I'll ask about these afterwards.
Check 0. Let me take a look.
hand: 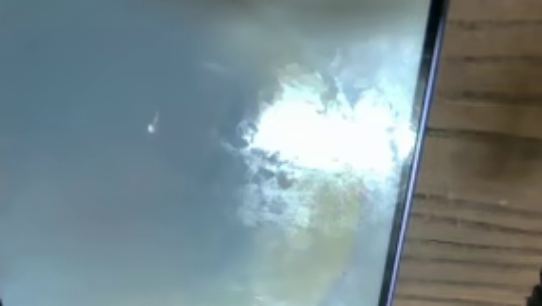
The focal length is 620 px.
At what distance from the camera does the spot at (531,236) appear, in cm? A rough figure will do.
12 cm

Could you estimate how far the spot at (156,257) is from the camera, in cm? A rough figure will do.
11 cm

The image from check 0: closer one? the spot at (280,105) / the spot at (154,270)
the spot at (280,105)

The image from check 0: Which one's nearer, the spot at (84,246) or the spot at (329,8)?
the spot at (329,8)

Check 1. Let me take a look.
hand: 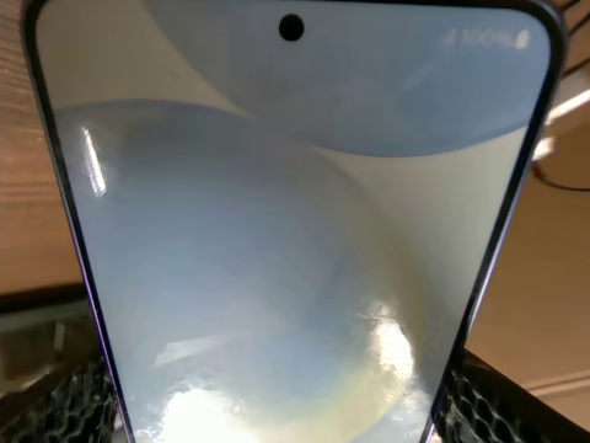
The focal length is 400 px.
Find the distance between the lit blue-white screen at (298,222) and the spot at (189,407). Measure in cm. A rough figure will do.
5 cm

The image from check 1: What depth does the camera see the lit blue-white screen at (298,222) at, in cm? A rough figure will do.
7 cm

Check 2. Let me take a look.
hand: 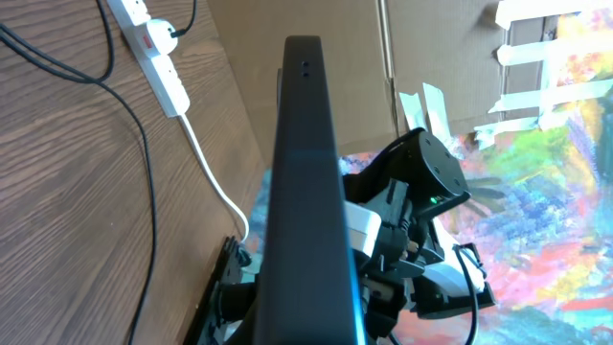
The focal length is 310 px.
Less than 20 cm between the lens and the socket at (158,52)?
no

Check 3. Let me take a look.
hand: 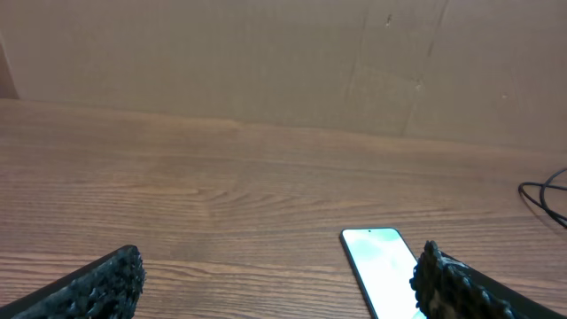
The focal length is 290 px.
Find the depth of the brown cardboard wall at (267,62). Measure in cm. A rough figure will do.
57 cm

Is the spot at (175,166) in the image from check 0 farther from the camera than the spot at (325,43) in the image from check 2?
no

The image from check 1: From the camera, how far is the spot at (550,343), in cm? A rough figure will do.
80 cm

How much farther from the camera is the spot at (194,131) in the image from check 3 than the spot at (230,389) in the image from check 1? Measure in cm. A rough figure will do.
46 cm

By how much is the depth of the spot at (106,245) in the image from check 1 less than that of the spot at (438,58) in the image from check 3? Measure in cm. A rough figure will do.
50 cm

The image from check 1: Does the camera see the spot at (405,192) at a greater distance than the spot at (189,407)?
no

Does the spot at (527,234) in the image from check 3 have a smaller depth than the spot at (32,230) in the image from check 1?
no

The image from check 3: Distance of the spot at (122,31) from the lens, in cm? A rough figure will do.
53 cm

